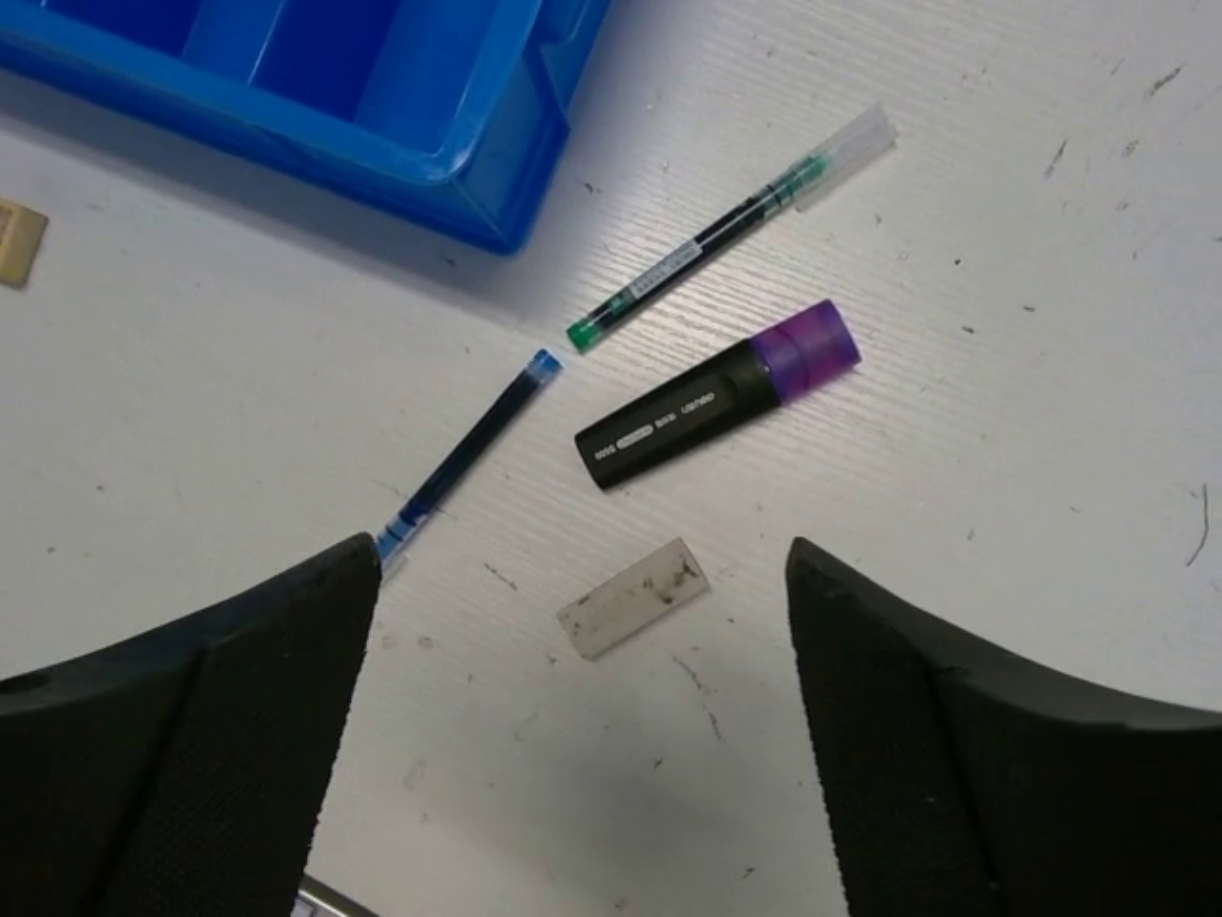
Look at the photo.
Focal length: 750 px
the purple-capped black marker longest dimension (cm)	10.4
the purple-capped black marker width, estimated (cm)	2.5
